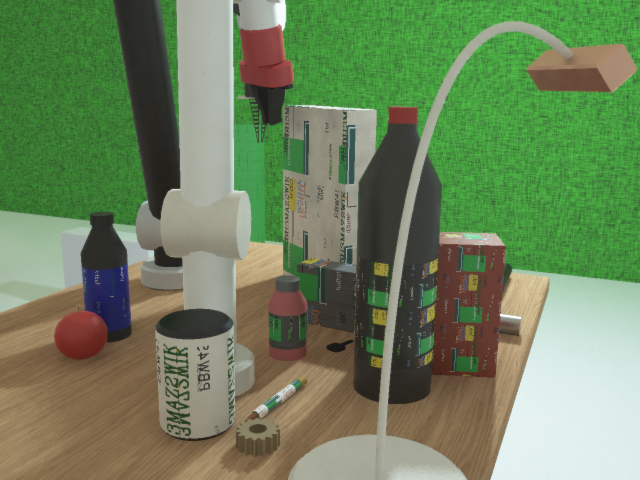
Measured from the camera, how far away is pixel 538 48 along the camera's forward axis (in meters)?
3.452

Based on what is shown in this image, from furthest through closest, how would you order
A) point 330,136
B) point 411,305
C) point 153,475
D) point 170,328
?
point 330,136, point 411,305, point 170,328, point 153,475

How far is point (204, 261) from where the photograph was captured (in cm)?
67.9

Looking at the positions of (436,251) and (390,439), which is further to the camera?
(436,251)

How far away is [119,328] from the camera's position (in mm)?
859

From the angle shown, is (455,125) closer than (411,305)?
No

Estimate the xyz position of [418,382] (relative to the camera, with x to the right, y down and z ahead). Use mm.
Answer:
(106, 153, 702)

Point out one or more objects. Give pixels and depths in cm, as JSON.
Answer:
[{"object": "bottle", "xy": [106, 276], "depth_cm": 83.6}, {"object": "gear", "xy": [257, 437], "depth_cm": 59.8}]

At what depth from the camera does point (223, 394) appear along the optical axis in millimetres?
624

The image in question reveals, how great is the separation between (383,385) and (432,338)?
209mm

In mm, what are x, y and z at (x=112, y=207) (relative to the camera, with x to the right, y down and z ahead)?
(-1521, -238, 4786)

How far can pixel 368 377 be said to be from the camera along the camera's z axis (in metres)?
0.706

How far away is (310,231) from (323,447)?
0.526 meters

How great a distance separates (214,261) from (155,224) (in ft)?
1.359

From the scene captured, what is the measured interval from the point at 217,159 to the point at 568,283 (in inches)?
124.95

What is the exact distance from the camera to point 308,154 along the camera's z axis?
1047 mm

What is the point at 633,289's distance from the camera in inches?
133.44

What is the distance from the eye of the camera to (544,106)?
3500 mm
